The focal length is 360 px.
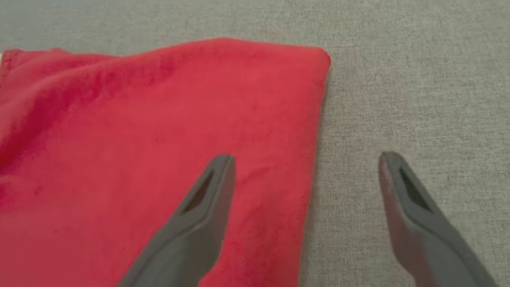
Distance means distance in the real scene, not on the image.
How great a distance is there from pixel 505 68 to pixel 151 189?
0.657ft

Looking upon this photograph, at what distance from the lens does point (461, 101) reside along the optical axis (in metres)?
0.179

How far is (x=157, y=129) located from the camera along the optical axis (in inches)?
8.00

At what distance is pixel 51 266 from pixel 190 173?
0.072m

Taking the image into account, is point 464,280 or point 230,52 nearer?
point 464,280

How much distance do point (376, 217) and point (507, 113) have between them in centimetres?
9.0

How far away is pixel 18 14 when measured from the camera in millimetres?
338

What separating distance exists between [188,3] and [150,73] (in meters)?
0.094

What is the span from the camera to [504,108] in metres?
0.170

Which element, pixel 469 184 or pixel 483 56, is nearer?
pixel 469 184

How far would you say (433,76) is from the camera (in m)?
0.191

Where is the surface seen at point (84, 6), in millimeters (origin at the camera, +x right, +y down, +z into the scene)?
(-136, -110, 319)

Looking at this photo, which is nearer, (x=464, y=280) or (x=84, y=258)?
(x=464, y=280)

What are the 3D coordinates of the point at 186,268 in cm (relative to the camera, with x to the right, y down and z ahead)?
(-1.5, 2.7, 8.0)

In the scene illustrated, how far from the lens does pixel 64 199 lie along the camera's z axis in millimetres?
194

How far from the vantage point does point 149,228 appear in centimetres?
17.3

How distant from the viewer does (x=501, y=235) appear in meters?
0.142

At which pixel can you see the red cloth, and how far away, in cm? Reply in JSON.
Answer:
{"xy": [106, 171], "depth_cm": 19.7}
